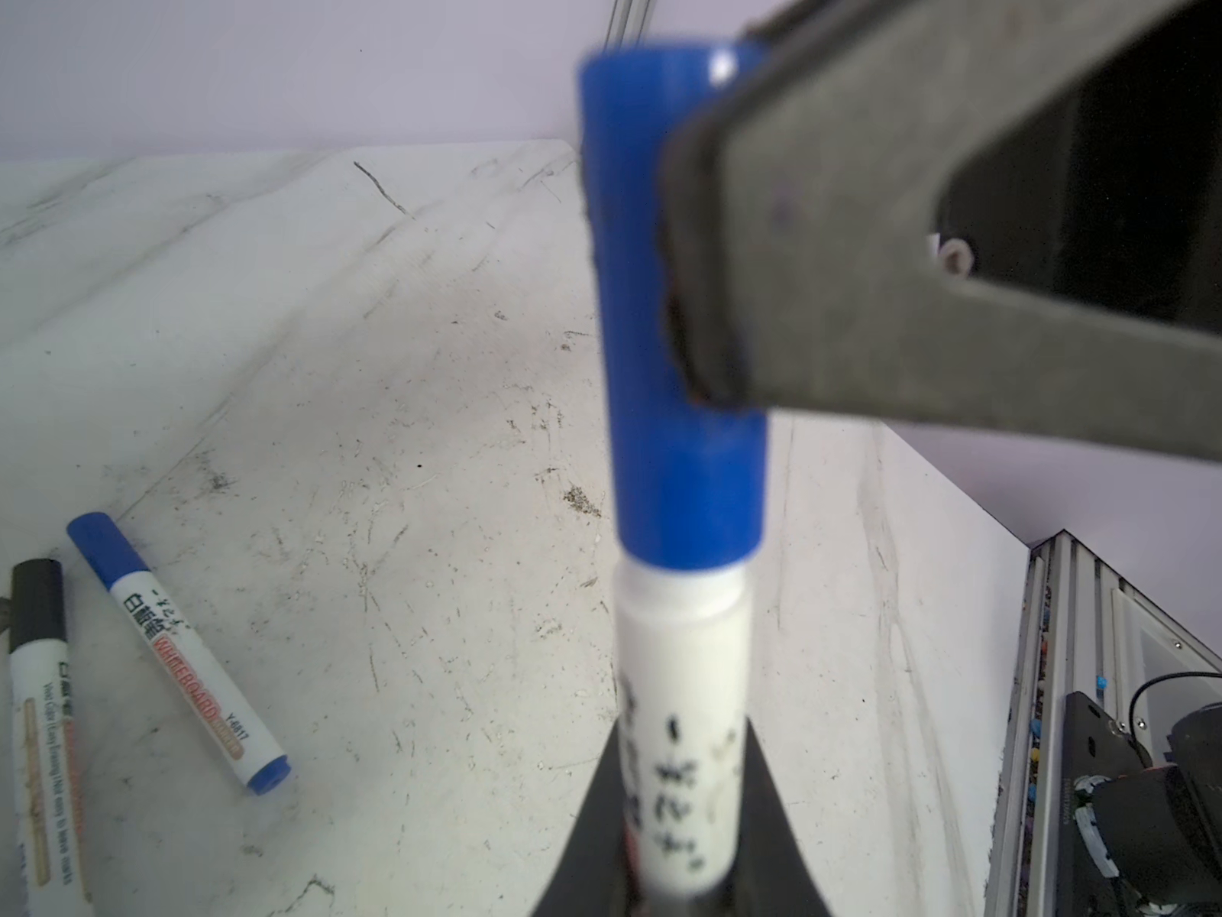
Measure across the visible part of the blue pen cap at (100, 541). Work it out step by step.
True span ≈ 3.2 cm
Opposite edges: (82, 515), (125, 575)
Apparent span = √((125 − 82)² + (575 − 515)²) = 74 px
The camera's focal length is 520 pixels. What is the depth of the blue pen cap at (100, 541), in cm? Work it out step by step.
Depth = focal length × true span / apparent span = 520 × 3.2 / 74 = 22.5 cm
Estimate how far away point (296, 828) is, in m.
0.20
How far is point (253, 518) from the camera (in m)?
0.26
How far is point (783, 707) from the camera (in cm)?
31.6
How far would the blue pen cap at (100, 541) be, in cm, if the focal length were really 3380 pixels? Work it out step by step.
Depth = focal length × true span / apparent span = 3380 × 3.2 / 74 = 146.2 cm
